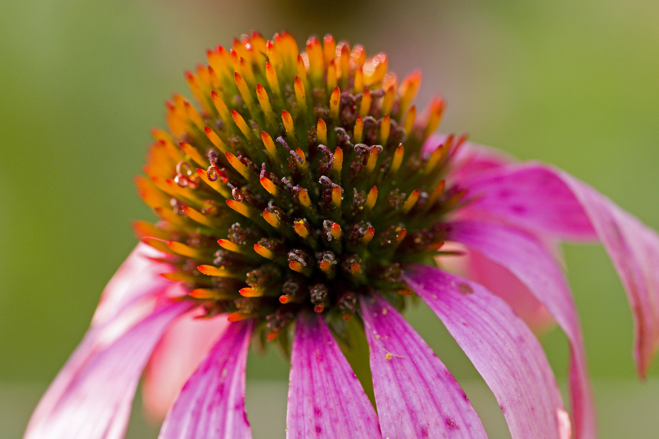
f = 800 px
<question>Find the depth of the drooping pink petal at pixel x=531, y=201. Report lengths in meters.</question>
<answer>The depth is 0.084 metres.</answer>
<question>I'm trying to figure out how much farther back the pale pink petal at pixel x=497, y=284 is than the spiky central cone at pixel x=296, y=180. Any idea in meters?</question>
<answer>The gap is 0.023 metres.</answer>
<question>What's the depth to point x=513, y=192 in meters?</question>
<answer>Somewhere near 0.084 metres.</answer>
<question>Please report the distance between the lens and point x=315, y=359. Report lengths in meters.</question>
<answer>Its depth is about 0.065 metres.</answer>
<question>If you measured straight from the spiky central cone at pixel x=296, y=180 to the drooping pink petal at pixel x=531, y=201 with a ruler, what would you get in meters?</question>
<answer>roughly 0.027 metres</answer>
